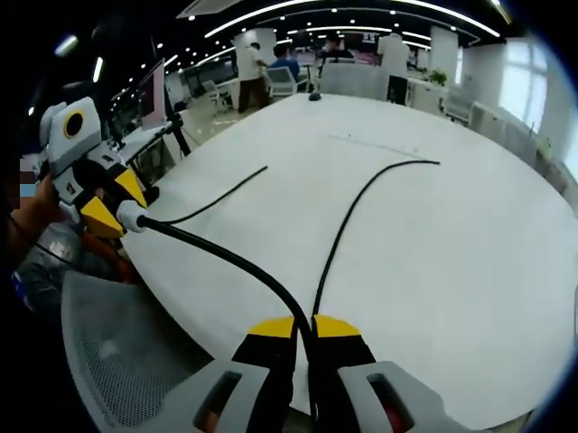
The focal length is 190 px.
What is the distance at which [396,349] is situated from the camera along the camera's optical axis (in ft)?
0.564

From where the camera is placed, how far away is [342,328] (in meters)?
0.086

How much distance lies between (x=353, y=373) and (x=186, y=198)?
481mm

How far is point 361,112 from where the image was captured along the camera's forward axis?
68.7 centimetres

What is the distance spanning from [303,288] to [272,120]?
0.688m

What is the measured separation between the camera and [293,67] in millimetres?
2054

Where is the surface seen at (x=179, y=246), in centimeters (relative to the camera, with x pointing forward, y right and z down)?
(31.6, -22.7, 4.4)

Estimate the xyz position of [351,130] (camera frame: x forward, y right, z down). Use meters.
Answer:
(0.555, 0.179, -0.307)

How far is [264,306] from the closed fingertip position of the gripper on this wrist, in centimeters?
12.8

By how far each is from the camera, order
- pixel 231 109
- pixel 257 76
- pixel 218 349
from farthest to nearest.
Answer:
pixel 231 109, pixel 257 76, pixel 218 349

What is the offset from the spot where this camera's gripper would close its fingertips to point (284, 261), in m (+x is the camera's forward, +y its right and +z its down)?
(0.151, -0.023, -0.007)

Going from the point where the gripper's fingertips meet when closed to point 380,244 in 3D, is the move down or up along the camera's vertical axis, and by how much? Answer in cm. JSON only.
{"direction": "up", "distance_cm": 3.0}

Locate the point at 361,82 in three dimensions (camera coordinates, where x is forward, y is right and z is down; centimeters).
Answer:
(89.9, 40.2, -88.3)

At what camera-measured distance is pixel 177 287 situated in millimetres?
260

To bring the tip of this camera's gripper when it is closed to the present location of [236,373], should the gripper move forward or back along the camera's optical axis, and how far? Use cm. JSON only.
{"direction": "back", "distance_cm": 7.8}

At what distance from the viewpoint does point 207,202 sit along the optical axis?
390 millimetres

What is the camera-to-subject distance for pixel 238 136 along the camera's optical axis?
62.1cm

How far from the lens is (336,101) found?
832 mm

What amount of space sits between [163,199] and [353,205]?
47.8cm

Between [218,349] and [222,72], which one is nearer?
[218,349]

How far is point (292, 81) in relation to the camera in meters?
2.164

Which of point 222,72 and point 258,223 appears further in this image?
point 222,72

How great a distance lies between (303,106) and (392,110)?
1.417 ft

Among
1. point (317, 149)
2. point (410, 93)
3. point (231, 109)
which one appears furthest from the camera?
point (231, 109)

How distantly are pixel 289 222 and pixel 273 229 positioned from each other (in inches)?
1.19

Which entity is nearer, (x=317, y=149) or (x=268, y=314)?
(x=268, y=314)

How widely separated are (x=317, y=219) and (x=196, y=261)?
0.221 m
